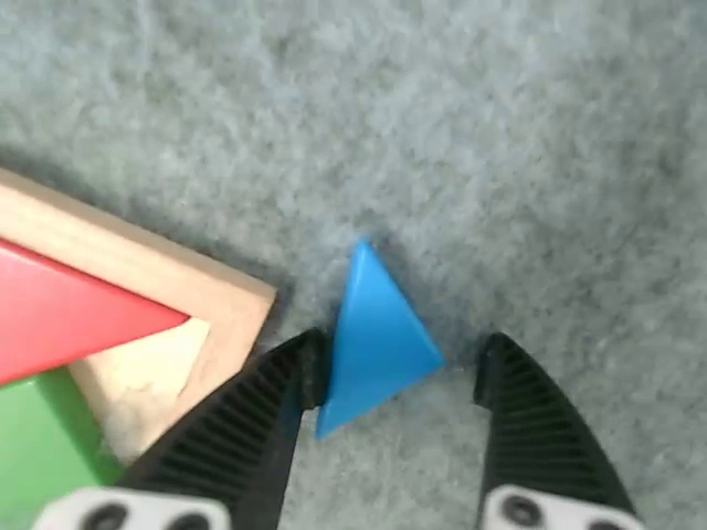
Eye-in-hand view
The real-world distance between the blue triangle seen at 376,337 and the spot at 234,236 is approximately 3.8 cm.
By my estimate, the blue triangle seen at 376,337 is 10.9 cm from the camera.
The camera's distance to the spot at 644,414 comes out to 12.8 cm.
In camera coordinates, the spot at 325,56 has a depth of 10.0 cm.
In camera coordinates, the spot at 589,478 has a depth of 8.0 cm.
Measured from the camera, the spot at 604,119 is 10.8 cm away.
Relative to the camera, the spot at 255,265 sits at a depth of 11.1 cm.
